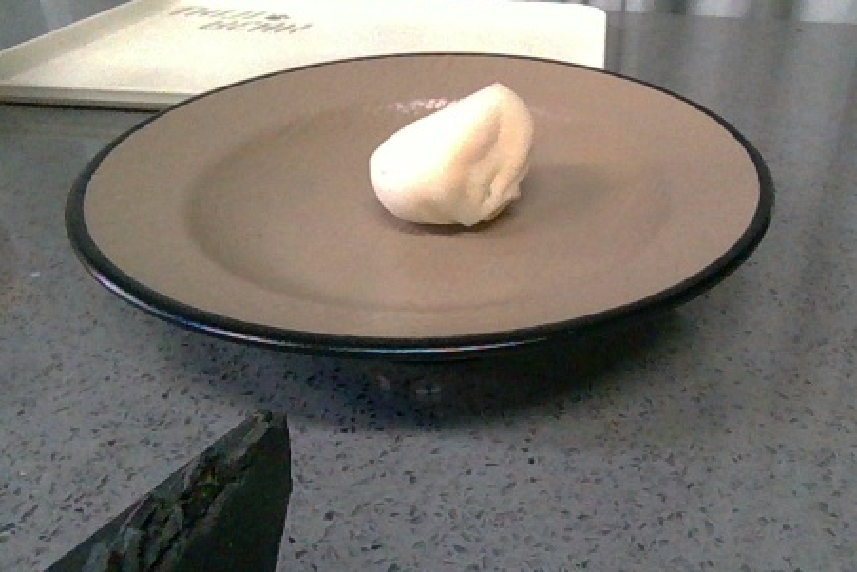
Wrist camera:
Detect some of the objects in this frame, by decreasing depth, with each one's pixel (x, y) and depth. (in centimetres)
brown plate: [247, 211], 26.5 cm
beige crumpled object: [468, 160], 26.0 cm

